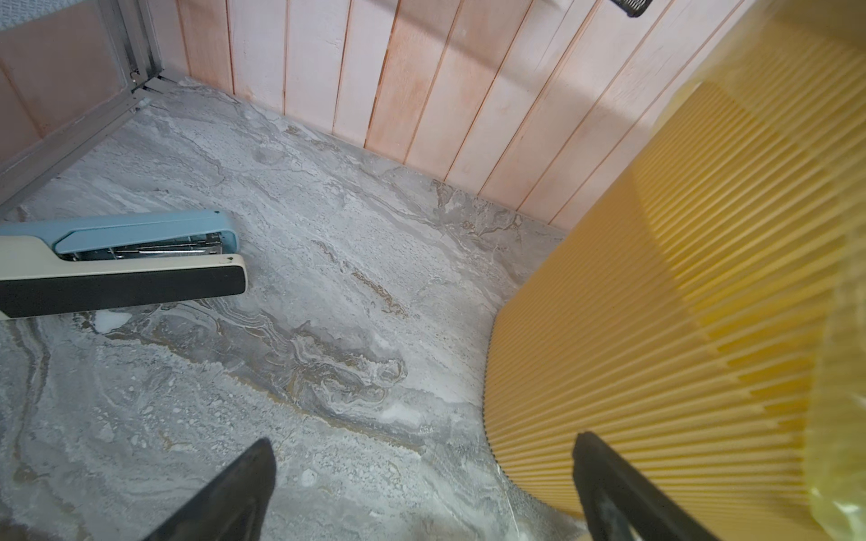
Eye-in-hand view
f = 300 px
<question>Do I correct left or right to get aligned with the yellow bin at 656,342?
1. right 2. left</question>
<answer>1</answer>
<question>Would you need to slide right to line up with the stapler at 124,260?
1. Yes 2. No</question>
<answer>2</answer>
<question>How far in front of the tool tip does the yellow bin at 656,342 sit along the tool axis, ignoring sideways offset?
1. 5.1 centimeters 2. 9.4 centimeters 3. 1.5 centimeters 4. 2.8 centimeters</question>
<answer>1</answer>
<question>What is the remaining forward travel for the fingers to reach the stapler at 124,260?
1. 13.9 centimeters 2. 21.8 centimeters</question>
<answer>1</answer>
